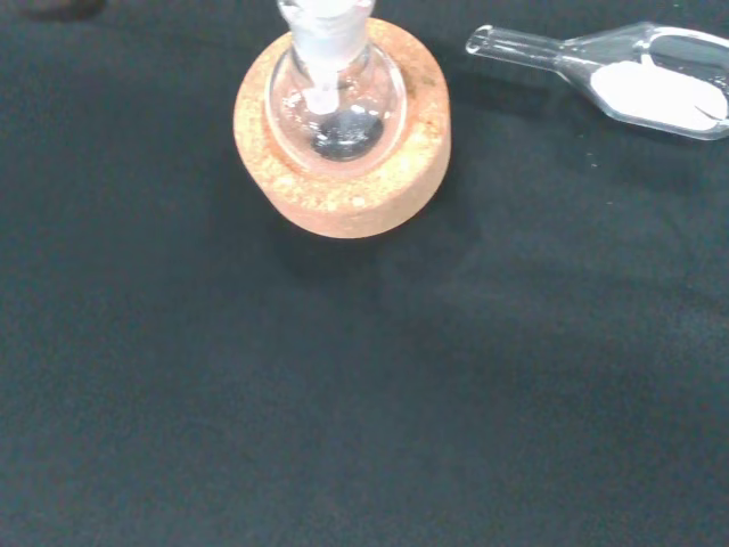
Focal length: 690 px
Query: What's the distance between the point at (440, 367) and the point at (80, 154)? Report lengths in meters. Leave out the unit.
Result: 0.173
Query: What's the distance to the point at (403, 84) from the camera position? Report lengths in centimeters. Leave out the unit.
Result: 24.6
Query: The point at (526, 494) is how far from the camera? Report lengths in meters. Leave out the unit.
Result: 0.235
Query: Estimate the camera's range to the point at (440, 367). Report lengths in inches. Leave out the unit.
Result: 9.8
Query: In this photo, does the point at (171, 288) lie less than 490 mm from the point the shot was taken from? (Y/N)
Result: Y.
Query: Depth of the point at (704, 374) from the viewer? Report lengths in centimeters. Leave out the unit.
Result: 23.8
